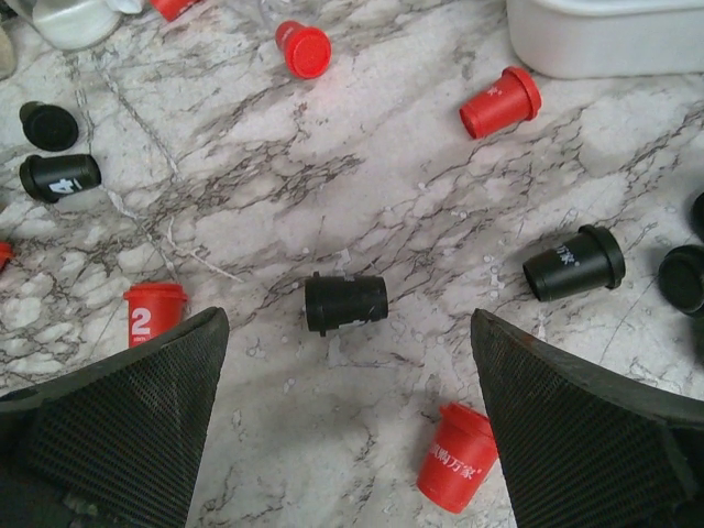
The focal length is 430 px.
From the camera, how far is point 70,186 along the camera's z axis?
1.016ft

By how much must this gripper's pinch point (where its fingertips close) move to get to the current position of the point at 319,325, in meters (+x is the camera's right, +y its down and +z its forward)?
(-0.011, 0.013, 0.078)

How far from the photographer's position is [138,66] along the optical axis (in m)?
0.372

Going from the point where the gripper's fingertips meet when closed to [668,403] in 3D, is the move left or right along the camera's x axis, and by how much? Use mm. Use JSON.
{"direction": "right", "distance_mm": 60}

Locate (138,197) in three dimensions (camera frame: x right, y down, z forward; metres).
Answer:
(-0.158, -0.050, 0.316)

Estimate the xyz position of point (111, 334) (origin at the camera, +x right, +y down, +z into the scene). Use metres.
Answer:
(-0.155, 0.045, 0.277)

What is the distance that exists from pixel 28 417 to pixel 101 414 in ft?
0.056

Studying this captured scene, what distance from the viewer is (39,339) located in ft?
0.931

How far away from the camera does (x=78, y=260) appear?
11.94 inches

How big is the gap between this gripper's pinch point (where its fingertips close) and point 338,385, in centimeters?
10.4

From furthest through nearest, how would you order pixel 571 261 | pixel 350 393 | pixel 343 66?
pixel 343 66 > pixel 350 393 > pixel 571 261

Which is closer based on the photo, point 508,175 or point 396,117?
point 508,175

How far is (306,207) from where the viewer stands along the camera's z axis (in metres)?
0.289

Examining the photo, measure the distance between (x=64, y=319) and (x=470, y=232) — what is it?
273 mm

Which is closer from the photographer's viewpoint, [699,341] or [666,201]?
[699,341]

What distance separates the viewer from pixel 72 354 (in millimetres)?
276

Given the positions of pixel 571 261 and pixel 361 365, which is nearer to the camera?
pixel 571 261

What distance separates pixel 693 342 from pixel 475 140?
0.169 metres

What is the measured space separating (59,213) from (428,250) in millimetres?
276

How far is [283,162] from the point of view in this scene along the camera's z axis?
307mm

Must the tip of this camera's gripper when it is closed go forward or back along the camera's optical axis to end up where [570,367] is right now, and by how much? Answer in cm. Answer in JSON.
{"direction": "back", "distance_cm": 5.8}

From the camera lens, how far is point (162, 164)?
32.5cm

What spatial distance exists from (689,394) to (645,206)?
0.107 meters

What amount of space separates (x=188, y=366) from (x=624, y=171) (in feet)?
0.890

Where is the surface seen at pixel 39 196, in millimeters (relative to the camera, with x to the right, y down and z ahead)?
(-223, -49, 304)

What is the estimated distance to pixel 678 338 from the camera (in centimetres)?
22.3

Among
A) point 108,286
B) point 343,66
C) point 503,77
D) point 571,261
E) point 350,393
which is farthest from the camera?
point 343,66
